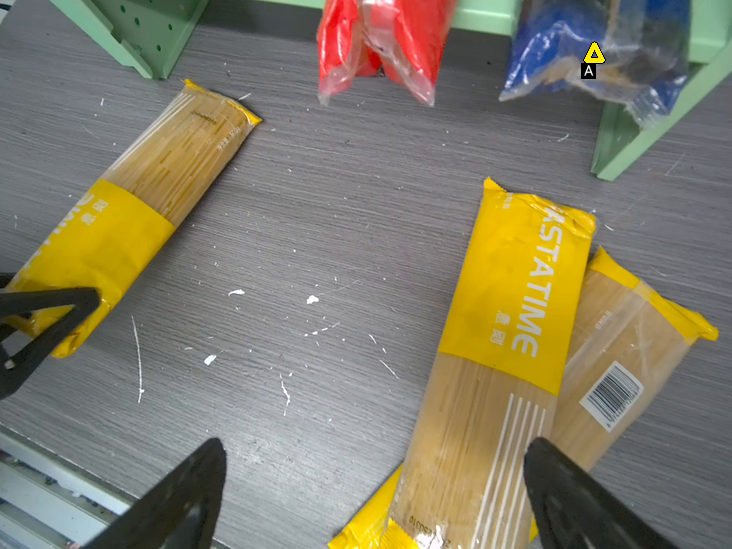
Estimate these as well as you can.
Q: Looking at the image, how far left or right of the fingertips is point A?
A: 9.6 cm right, more or less.
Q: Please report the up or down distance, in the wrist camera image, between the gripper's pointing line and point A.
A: Estimate: 10.9 cm up.
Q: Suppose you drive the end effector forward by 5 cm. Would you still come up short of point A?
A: Yes.
